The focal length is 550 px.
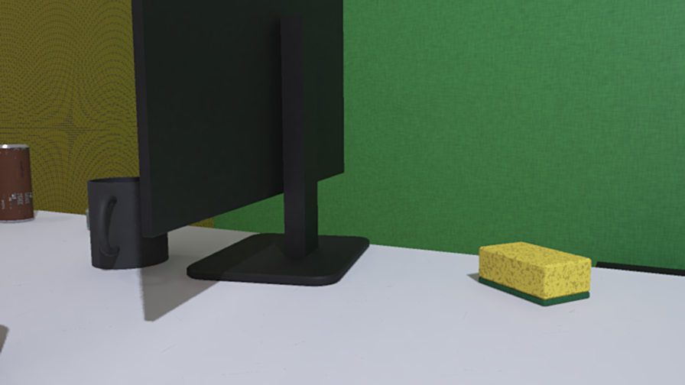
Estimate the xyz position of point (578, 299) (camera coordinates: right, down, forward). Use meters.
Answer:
(0.213, 0.096, 0.494)

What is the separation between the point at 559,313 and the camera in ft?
1.509

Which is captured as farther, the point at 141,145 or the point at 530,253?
the point at 530,253

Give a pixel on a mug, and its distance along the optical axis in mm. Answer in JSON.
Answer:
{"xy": [121, 226], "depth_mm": 611}

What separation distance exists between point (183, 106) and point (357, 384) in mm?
233

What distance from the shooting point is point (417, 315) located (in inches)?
18.04

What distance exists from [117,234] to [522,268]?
43.1cm

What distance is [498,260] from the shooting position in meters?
0.526

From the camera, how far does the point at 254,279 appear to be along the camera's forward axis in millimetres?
555

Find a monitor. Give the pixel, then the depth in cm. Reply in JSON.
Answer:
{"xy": [243, 128], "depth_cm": 51.5}

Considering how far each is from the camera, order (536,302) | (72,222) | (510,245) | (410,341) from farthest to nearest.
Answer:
(72,222)
(510,245)
(536,302)
(410,341)

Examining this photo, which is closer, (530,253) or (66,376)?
(66,376)

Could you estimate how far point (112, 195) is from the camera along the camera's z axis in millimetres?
599

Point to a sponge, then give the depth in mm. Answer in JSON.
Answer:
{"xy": [535, 273], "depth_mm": 483}

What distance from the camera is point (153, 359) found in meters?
0.372

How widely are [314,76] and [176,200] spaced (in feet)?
0.996

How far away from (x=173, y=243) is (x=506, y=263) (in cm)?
46.1

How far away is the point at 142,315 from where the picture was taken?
46.1 centimetres

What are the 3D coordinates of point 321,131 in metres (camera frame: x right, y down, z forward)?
(-0.030, -0.088, 0.786)

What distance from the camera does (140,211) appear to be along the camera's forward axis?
618 millimetres

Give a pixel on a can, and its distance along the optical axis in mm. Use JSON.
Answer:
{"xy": [15, 184], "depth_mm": 931}
